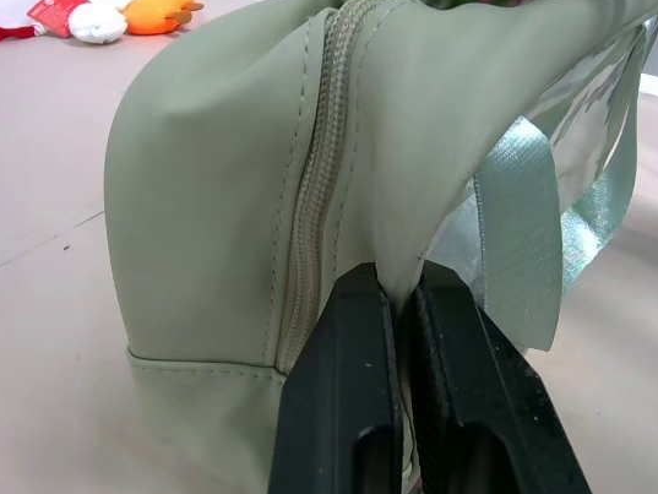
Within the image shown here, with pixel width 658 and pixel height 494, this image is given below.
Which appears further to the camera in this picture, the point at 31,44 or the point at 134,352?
the point at 31,44

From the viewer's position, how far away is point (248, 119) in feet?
0.33

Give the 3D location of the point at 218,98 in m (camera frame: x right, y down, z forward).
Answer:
(-0.023, -0.031, 0.100)

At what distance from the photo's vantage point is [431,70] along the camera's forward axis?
3.39 inches

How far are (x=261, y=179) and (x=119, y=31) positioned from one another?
574mm

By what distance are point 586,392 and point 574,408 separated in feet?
0.04

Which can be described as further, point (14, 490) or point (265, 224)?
point (14, 490)

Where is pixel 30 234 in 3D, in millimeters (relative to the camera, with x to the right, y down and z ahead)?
(-165, -7, 270)

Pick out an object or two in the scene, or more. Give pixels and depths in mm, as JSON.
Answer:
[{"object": "zipper", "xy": [319, 188], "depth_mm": 101}, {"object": "red tag", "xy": [58, 12], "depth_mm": 579}]

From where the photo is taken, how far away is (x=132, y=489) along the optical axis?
0.527ft

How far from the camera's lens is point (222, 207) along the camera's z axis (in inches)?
4.29

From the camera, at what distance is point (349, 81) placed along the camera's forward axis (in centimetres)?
9.4

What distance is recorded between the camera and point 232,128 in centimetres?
10.1

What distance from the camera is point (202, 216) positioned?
11.1 cm

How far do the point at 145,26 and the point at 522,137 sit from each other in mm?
617

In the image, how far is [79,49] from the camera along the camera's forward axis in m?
0.55

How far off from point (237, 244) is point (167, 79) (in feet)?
0.13
